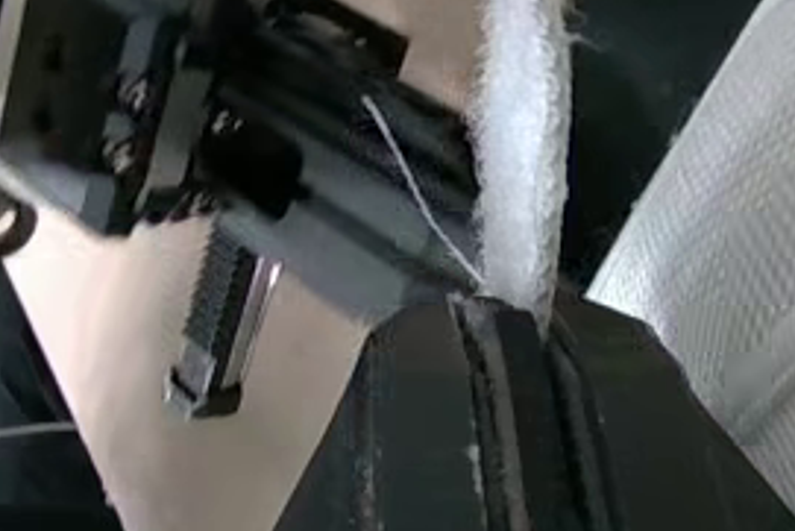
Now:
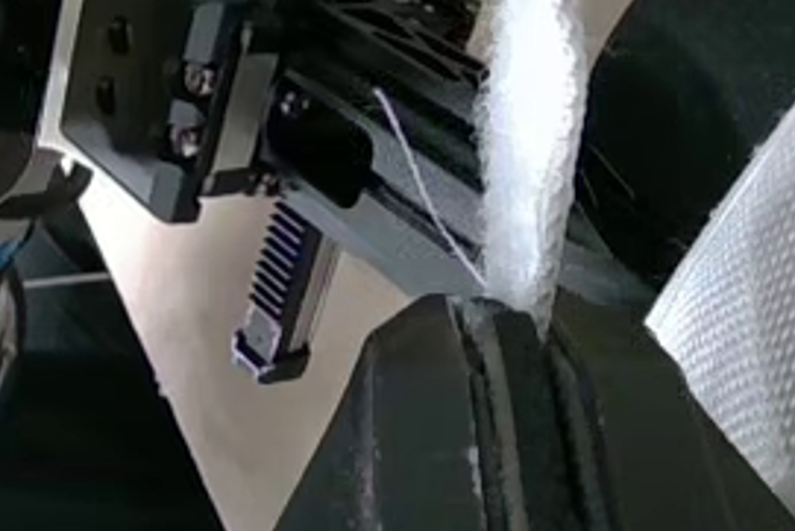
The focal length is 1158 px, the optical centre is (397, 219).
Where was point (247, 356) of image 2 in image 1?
[181, 392]
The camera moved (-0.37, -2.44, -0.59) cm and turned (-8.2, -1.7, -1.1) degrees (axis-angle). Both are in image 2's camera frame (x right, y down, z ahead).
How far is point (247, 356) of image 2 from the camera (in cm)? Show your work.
Same point in image 1: (181, 392)
Lens distortion: small
With the camera's turn undone = (181, 392) rotated by (8.2, 1.7, 1.1) degrees = (217, 221)
Parallax in y = 221 - 356 = -135 px
Pixels from centre = 221 - 219 = 2 px
Depth = (focal length · move down - pixels from centre · move ahead) / parallax = (1158 · (-2.44) - 2 · (-0.59)) / (-135) = (-2825.52 - (-1.18)) / (-135) = -2824.34 / (-135) = 20.9 cm
